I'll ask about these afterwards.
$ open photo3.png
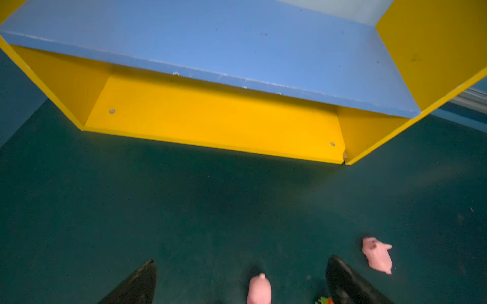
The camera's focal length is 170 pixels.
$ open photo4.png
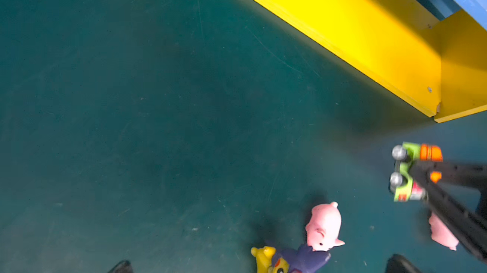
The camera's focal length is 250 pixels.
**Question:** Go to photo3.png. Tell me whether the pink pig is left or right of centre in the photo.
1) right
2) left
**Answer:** 1

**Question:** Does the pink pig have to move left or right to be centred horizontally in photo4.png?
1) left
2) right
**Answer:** 1

